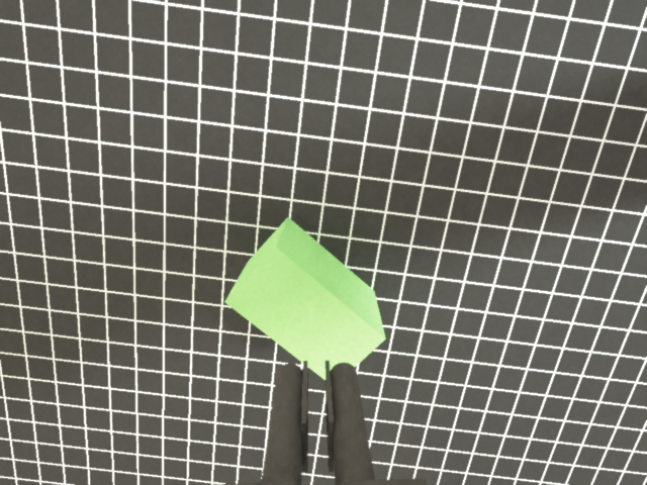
Say which is more distant from the camera: the block @ (x=307, y=301) or the spot at pixel (x=33, y=471). Tell me briefly.

I think the spot at pixel (x=33, y=471).

What is the distance between the camera and the spot at pixel (x=7, y=81)? Tell me briefly.

Its depth is about 22.4 centimeters.

Compared with the spot at pixel (x=472, y=12), is the spot at pixel (x=36, y=362) closer to the camera?

nope

How far is it from the spot at pixel (x=0, y=394) over to the block @ (x=307, y=301)? Tell me briefly.

About 25.7 centimeters.

Find which of the spot at pixel (x=54, y=6) and the spot at pixel (x=0, y=394) lies farther from the camera. Tell me briefly.

The spot at pixel (x=0, y=394) is the farther one.

Is distance camera to the spot at pixel (x=255, y=151) smaller than 50 centimeters?

yep

How distant is the spot at pixel (x=54, y=6) from the spot at pixel (x=472, y=12)? Tell me briefly.

It's about 22.2 centimeters.

Judging from the image, how far is the spot at pixel (x=255, y=151) from the spot at pixel (x=7, y=81)? Tell me briefly.

Close to 14.3 centimeters.

